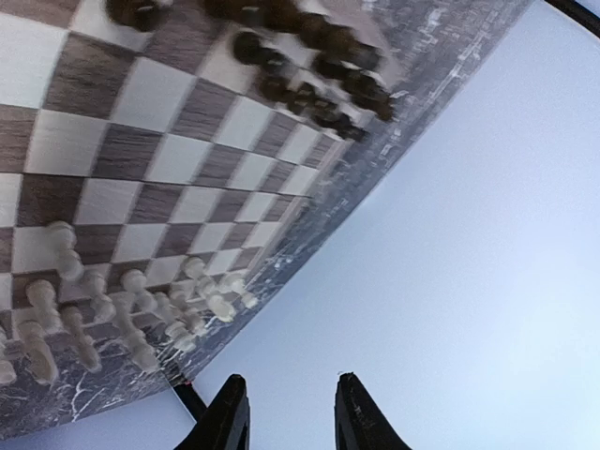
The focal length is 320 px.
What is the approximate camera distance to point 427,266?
0.49 meters

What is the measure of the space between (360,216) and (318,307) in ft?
0.58

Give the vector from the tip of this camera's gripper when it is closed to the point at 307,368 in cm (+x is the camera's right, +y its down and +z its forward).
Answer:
(2.9, 21.4, 46.5)

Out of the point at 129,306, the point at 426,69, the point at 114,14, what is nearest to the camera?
the point at 114,14

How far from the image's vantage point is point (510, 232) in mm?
443

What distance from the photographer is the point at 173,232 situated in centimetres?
19.3

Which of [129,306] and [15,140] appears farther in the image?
[129,306]

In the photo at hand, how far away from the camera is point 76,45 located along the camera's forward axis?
0.08 m

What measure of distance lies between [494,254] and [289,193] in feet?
1.28

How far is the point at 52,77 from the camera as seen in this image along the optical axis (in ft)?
0.27

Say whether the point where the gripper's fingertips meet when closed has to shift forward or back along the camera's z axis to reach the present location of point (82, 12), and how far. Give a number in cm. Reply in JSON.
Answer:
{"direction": "back", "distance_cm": 2.0}

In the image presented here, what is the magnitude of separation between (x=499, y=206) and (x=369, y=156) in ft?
0.84

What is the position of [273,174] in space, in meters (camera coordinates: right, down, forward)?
(-0.013, -0.036, 0.226)

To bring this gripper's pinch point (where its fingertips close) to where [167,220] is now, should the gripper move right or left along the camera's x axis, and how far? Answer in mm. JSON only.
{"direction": "left", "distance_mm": 73}

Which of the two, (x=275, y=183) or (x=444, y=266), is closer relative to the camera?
(x=275, y=183)

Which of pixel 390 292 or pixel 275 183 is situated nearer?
pixel 275 183

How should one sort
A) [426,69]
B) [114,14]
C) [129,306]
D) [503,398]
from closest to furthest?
[114,14]
[129,306]
[426,69]
[503,398]

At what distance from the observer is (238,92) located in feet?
0.49

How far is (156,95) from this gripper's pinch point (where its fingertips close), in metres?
0.12

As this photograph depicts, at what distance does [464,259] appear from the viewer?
1.545ft

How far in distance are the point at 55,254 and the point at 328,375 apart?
526mm

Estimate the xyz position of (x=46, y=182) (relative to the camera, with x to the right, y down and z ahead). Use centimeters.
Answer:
(-10.1, -1.8, 10.6)

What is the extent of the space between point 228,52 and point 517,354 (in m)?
0.57

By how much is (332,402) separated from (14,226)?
57.4 centimetres

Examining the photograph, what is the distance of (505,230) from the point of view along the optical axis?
0.45 metres

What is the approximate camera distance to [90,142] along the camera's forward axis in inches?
4.37

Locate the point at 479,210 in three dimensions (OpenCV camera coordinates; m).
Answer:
(0.311, -0.025, 0.468)
